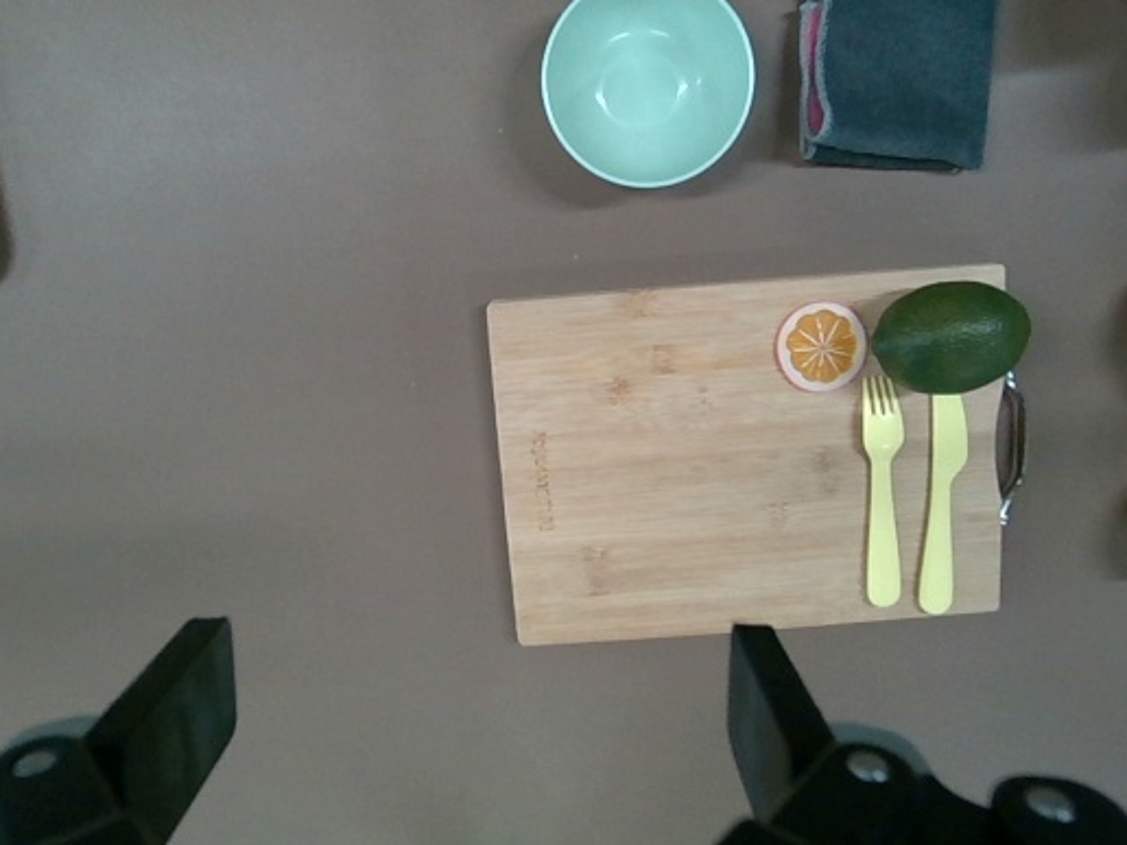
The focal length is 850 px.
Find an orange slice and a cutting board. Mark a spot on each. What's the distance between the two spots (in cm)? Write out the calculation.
Orange slice: at (824, 339), depth ≈ 53.2 cm
Cutting board: at (686, 492), depth ≈ 55.5 cm
Offset in the image plane ≈ 13.0 cm
Depth offset = 55.5 - 53.2 = 2.3 cm
Straight-line distance = sqrt(offset in the image plane^2 + depth offset^2) = sqrt(13.0^2 + 2.3^2) = 13.2 cm
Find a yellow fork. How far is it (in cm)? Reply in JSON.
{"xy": [881, 420], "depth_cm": 53.7}
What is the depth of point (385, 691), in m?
0.599
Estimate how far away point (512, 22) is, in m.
0.521
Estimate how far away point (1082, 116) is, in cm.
52.4
